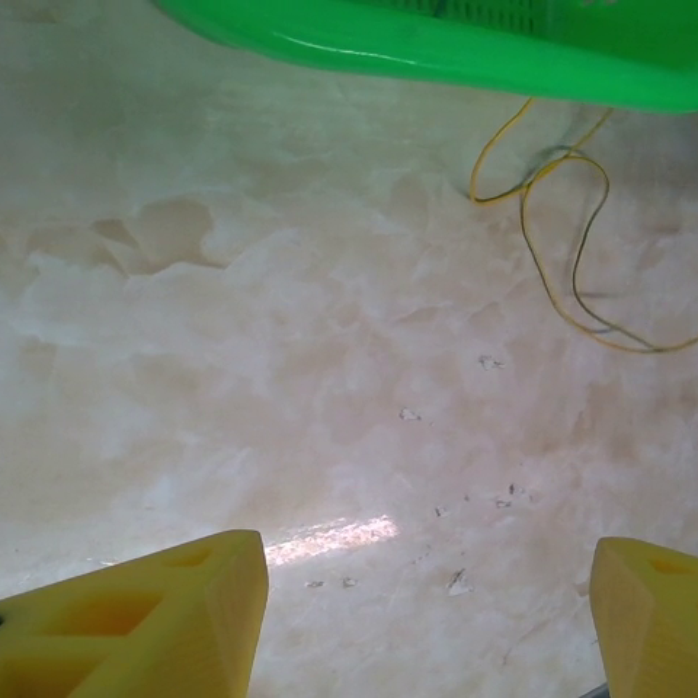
> Hey, can you tell whether the green basket at <516, 47> is left or right of the gripper in this picture?
right
> Would a 18 centimetres advance along the gripper axis move the fingertips beyond the level of the green basket at <516, 47>? True or false?
true
> Should the gripper go up or down in the frame to retreat from the green basket at <516, 47>?
down
